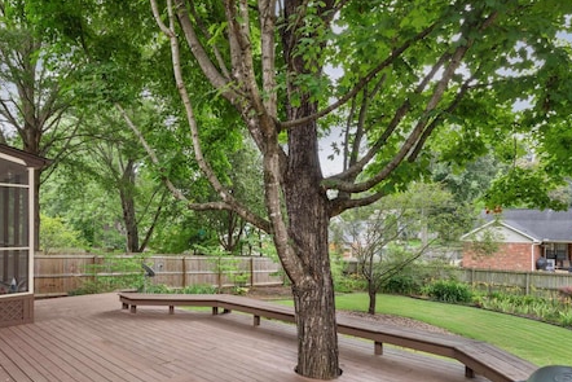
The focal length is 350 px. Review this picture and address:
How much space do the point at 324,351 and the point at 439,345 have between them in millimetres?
1281

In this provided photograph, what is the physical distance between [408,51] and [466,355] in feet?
9.91

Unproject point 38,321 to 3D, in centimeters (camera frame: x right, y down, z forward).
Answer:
(-414, 218, 517)

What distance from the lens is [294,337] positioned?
5040 mm

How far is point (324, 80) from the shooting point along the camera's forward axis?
9.98 ft

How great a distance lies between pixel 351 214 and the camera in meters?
9.85

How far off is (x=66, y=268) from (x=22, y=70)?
570 cm

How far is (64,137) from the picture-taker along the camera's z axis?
35.2 feet

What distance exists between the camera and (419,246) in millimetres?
10505

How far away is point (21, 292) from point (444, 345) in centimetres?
615

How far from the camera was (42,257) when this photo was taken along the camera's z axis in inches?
320

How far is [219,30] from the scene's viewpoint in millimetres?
3005

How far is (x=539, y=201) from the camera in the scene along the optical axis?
5535 mm

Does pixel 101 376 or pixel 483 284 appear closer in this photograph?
pixel 101 376

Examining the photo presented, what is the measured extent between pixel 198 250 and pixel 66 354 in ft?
32.8

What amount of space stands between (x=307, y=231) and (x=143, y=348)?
2654 mm

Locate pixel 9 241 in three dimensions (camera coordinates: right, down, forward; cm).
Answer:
(-520, 94, 587)

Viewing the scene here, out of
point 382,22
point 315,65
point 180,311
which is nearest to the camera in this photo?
point 382,22

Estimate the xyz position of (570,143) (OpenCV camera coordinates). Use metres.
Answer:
(3.25, -0.52, 4.68)

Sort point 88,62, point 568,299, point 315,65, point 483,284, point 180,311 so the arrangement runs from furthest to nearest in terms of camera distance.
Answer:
point 483,284, point 568,299, point 180,311, point 88,62, point 315,65

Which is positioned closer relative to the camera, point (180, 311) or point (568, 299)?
point (180, 311)

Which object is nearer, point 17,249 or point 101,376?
point 101,376

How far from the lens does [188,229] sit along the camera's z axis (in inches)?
556
